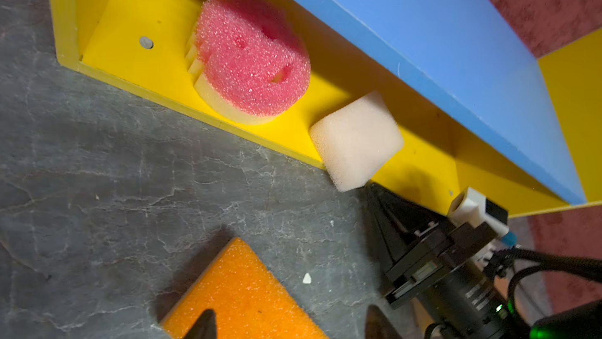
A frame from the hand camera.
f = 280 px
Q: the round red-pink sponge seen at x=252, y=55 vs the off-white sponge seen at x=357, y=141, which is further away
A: The off-white sponge
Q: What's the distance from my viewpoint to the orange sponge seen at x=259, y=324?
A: 19.0 cm
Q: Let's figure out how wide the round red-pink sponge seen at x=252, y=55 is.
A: 9.9 cm
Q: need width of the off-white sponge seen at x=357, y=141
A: 7.2 cm
